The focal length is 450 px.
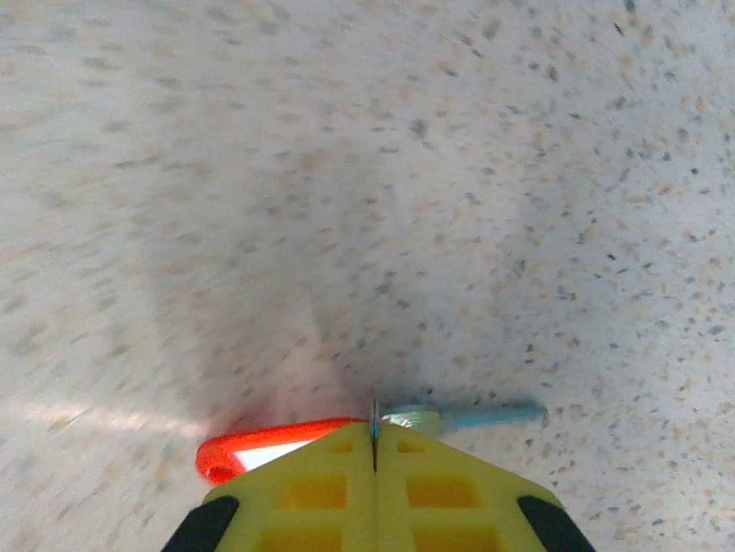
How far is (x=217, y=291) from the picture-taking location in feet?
0.345

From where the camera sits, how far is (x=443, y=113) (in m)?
0.105

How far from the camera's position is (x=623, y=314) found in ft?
0.388

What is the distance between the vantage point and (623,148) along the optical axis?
0.111m

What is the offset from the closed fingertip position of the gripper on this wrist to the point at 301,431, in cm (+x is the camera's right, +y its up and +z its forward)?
(-1.8, -0.2, 1.6)

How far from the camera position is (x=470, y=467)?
0.071 meters

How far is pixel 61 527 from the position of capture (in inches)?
4.31

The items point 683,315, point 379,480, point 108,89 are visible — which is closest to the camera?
point 379,480

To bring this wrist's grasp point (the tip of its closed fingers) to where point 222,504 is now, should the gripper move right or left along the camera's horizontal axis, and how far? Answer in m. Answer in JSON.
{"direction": "left", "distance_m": 0.022}

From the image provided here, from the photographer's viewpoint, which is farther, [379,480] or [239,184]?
[239,184]

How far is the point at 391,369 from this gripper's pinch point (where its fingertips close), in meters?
0.024

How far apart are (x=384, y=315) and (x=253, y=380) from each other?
36 mm

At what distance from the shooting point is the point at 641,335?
0.120 metres

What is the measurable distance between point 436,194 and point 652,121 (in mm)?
58

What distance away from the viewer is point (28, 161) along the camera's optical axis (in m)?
0.096

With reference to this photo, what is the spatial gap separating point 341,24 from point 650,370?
4.67 inches

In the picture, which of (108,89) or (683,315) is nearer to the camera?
(108,89)

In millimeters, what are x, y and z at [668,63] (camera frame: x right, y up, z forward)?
(74, 53, 109)

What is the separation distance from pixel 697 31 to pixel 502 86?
0.168 ft

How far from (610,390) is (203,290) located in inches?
4.30

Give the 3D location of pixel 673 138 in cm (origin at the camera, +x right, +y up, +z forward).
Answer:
(7.7, 3.6, 11.2)

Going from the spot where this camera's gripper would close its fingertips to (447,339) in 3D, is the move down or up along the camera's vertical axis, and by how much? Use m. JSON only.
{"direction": "up", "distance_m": 0.020}

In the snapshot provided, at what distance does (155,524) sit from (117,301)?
0.057 meters

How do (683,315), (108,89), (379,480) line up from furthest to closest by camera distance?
(683,315) > (108,89) > (379,480)

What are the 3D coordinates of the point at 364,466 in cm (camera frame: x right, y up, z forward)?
(-0.1, -3.0, 7.2)

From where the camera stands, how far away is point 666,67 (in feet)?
0.358

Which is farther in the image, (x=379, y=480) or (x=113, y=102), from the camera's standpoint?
(x=113, y=102)
